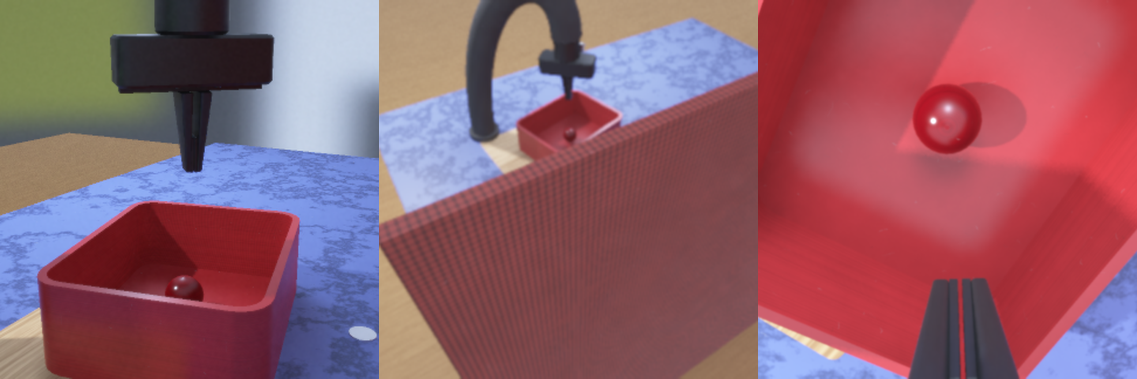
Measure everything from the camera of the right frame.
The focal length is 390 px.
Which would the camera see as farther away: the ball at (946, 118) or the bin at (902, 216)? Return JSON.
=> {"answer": "bin"}
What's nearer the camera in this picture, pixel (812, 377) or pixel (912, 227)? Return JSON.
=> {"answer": "pixel (912, 227)"}
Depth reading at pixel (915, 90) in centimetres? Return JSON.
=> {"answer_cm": 23.9}
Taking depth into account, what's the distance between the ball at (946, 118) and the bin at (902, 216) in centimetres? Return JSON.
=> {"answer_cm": 9.1}
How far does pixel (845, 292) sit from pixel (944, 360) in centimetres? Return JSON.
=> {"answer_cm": 18.0}
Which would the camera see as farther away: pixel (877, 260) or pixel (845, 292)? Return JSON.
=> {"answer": "pixel (877, 260)"}
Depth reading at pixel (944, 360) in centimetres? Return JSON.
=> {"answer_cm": 7.6}
